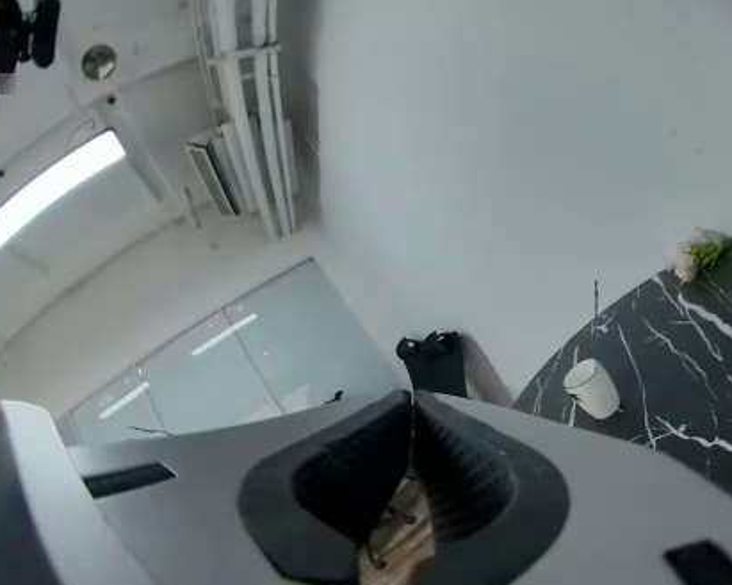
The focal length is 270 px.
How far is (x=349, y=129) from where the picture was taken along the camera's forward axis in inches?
61.47

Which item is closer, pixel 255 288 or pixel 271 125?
pixel 271 125

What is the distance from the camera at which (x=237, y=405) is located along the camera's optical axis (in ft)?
8.152

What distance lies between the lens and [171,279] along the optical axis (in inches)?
110.55

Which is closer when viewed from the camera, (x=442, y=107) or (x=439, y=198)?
(x=442, y=107)

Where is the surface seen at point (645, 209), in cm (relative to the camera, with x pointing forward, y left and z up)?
(47.9, -75.7, 20.9)

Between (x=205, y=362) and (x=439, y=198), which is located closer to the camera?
(x=439, y=198)

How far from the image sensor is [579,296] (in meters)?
0.827

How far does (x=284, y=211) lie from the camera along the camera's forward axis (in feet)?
9.025

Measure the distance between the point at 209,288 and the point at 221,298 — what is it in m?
0.200

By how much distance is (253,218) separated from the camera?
3150 mm

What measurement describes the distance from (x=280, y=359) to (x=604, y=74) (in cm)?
295.4

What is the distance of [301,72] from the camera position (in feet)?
5.568

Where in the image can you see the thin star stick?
(597,309)

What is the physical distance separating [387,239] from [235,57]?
5.099ft

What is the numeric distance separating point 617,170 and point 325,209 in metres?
2.616

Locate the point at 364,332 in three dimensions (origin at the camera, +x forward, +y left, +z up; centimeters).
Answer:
(281.9, 2.2, -41.6)

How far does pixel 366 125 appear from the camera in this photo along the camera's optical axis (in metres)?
1.399
